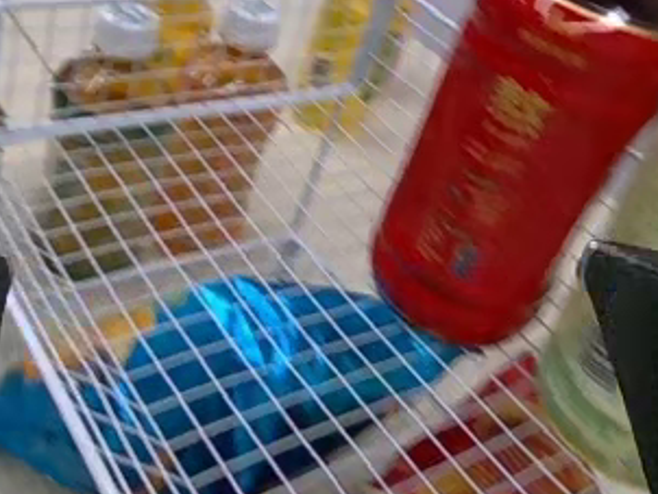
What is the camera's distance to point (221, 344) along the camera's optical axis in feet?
0.993

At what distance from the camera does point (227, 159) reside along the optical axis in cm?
42.7

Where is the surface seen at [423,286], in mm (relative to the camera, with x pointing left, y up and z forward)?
(-28, -12, 266)

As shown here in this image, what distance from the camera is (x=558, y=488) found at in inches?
12.37

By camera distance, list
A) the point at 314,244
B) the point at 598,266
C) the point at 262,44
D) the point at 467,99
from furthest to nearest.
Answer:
the point at 314,244 → the point at 262,44 → the point at 467,99 → the point at 598,266

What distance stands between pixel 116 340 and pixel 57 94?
14.7cm

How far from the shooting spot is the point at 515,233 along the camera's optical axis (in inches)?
9.72

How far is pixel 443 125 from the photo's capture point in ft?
0.807

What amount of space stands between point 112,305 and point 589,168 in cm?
27.7

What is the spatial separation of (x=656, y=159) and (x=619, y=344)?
12.9cm

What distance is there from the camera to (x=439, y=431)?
13.23 inches

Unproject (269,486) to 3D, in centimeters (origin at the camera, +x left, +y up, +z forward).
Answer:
(2.3, -8.9, 32.2)

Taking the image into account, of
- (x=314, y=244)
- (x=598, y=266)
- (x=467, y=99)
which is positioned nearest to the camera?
(x=598, y=266)

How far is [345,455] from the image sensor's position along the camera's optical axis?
337 mm

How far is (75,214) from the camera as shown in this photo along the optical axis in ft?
1.320

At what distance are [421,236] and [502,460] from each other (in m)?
0.107

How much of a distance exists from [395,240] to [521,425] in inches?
4.12

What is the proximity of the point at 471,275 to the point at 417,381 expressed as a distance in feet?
0.314

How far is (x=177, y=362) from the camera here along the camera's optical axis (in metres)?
0.295

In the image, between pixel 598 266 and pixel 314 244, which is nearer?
pixel 598 266

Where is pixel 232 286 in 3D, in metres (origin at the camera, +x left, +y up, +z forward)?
(0.037, -0.015, 0.322)

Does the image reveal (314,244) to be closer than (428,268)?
No
